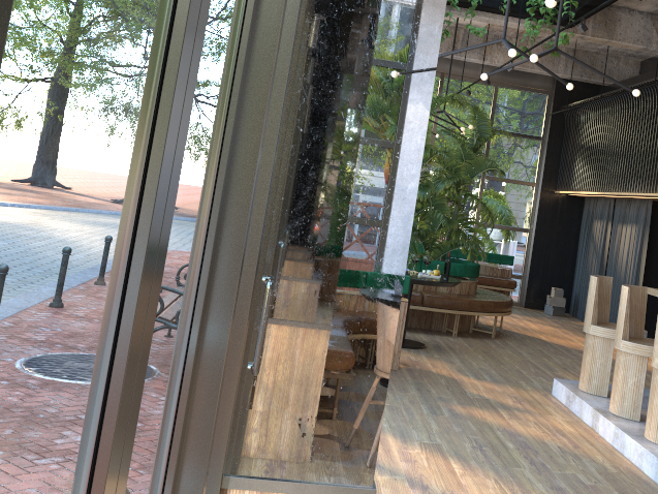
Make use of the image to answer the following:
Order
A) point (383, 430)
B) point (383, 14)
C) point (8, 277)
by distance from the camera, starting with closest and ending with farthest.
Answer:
point (8, 277) → point (383, 14) → point (383, 430)

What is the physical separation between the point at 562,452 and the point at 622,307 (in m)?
1.30

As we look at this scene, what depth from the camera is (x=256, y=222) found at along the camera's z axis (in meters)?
2.37

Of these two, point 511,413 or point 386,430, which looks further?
point 511,413

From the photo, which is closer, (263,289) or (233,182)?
(233,182)

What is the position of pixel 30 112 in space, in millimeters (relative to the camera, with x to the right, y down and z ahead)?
(-153, -71, 504)

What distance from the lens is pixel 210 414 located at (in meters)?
1.66

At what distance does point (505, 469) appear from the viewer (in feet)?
18.6

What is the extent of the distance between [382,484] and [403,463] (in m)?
0.45

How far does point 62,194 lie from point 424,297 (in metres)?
10.4

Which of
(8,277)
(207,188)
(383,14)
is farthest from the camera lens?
(383,14)

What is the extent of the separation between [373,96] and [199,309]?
1029 millimetres

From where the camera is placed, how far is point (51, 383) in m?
0.67

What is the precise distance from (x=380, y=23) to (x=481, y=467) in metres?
3.87

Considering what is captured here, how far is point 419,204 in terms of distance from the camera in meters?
12.0

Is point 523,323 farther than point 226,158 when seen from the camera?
Yes

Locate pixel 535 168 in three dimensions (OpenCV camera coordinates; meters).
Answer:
(3.58, -1.33, 15.70)

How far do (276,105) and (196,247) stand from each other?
3.18 feet

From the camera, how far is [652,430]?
20.2 ft

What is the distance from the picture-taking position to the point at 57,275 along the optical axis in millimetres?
629

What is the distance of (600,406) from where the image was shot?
7.17m

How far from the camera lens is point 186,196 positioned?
1.22m

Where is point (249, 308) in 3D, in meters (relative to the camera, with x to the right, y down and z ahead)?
(-0.19, 0.15, 2.39)
